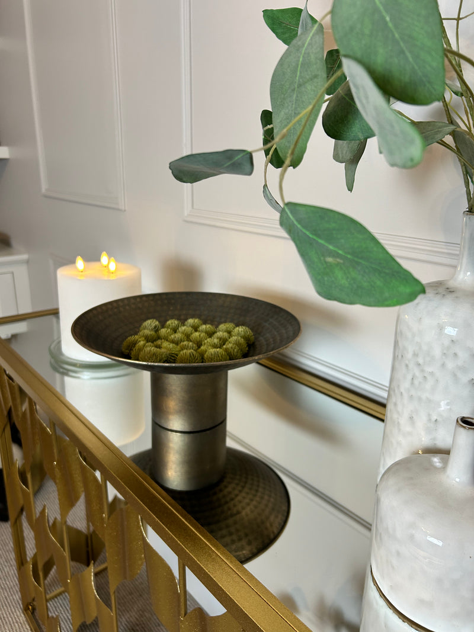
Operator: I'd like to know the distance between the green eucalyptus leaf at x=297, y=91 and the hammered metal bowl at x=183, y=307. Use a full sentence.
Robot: Going straight from the green eucalyptus leaf at x=297, y=91 to the hammered metal bowl at x=183, y=307 covers 59.5 cm.
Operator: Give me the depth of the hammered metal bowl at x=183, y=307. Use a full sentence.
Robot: From the lens, the hammered metal bowl at x=183, y=307 is about 115.3 cm away.
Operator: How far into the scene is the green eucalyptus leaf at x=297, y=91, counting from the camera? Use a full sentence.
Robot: The estimated depth of the green eucalyptus leaf at x=297, y=91 from the camera is 59.8 cm.
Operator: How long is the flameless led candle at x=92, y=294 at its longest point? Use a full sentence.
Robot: The estimated length of the flameless led candle at x=92, y=294 is 18.4 cm.
